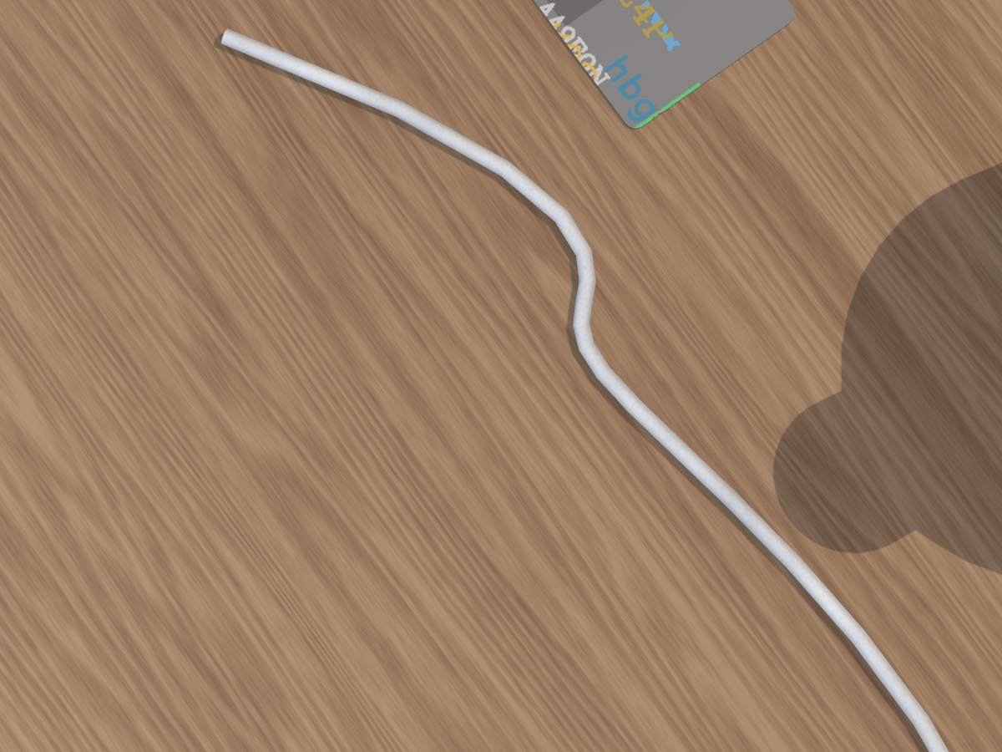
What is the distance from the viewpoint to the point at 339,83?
69.0 centimetres

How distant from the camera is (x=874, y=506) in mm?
677

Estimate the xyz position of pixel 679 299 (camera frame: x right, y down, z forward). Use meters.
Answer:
(0.046, -0.020, 0.685)

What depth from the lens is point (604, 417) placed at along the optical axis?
68.1cm

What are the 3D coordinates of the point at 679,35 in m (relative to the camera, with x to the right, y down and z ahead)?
(0.047, -0.089, 0.696)

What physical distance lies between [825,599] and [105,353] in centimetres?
19.4

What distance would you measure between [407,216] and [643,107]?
68mm

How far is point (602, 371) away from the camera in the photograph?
2.224ft

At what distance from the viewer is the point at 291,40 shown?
2.283ft

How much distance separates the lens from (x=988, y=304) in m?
0.69

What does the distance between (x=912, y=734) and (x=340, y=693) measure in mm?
144

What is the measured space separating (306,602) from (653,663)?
0.292ft

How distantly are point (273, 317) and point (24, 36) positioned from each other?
0.327 ft

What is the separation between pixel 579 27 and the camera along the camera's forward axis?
696mm

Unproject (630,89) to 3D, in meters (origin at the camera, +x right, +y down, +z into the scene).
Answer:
(0.034, -0.075, 0.693)

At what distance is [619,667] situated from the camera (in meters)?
0.67

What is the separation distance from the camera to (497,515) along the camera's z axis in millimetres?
676

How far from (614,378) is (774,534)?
0.185 feet
